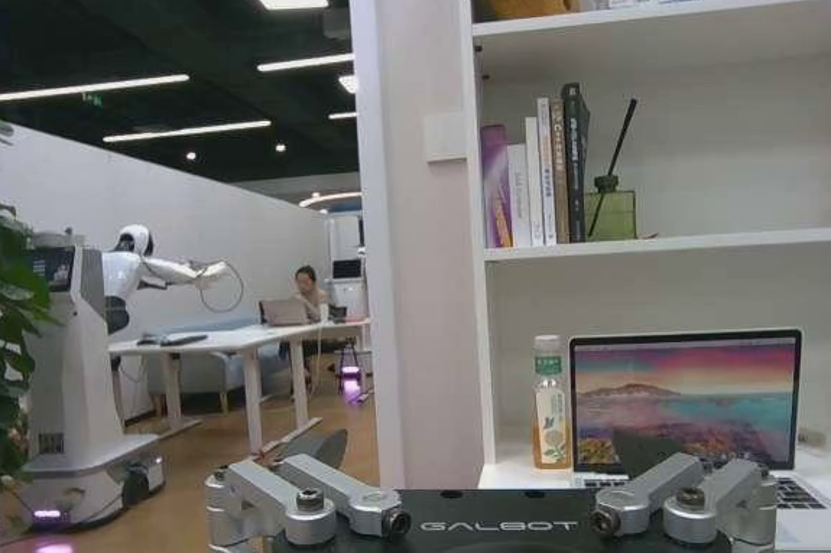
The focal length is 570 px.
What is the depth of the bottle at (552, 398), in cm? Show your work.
True size: about 20.3 cm
Edges: (552, 335), (552, 468)
Apparent size = 468 - 335 = 133 px
Distance from the camera = focal length * true size / apparent size = 570 * 20.3 / 133 = 87.0 cm
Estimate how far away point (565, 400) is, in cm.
87.0
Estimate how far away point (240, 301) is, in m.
5.11
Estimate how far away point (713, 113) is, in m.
1.05
